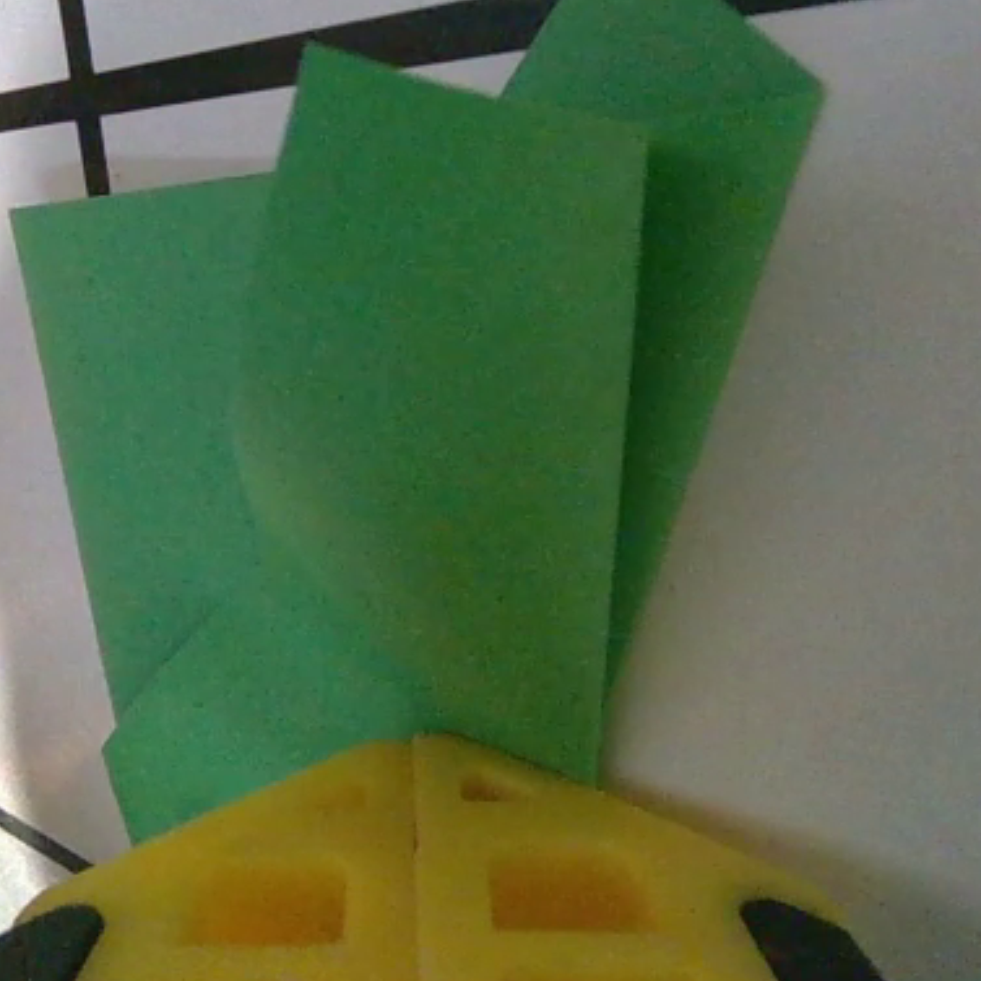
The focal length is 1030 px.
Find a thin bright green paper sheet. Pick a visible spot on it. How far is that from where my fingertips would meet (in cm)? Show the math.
Where the fingertips would meet: at (412, 796), depth: about 9.3 cm
Thin bright green paper sheet: at (370, 555), depth: about 8.8 cm
Ahead = object depth - fingertip depth = 8.8 - 9.3 = -0.5 cm
Right of the fingertips: about -0.4 cm
Down from the fingertips: about -2.3 cm
Total distance = sqrt(ahead^2 + right^2 + down^2) = sqrt((-0.5)^2 + (-0.4)^2 + (-2.3)^2) = 2.4 cm
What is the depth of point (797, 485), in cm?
6.6
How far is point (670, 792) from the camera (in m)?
0.078
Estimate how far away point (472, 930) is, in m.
0.061
